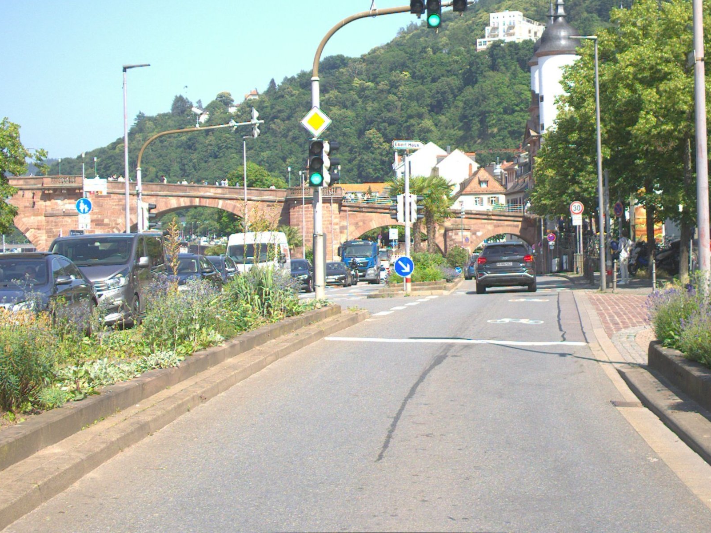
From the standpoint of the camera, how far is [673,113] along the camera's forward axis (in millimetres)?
44054

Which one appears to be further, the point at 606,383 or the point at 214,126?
the point at 214,126

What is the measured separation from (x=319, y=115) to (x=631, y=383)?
12.7m

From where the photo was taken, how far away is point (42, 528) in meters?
7.92

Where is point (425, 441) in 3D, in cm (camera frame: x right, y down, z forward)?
(52, 128, 1121)

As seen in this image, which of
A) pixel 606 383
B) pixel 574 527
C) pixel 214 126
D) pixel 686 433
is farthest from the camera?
pixel 214 126

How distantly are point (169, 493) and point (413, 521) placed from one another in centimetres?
161

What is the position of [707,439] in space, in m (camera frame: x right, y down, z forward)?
(2.58, 1.26, 11.11)

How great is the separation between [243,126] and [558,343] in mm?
27957

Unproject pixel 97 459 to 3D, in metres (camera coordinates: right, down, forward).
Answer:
(-1.63, 1.22, 9.69)

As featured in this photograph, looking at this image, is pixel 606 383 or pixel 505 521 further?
pixel 606 383

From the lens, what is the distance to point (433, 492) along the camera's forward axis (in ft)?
30.0

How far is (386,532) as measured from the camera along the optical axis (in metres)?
7.92

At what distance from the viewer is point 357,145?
27539 millimetres

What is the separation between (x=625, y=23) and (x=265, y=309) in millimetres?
33371

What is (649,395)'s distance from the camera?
1482 cm

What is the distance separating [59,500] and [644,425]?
5.54 meters

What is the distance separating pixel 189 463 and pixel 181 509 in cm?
167

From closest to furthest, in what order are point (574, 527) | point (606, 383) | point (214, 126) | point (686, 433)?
point (574, 527) → point (686, 433) → point (606, 383) → point (214, 126)

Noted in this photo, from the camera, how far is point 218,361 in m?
15.4

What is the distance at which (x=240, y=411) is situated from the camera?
1304cm

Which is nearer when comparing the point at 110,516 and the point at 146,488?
the point at 110,516

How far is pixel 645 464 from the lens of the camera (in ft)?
33.6
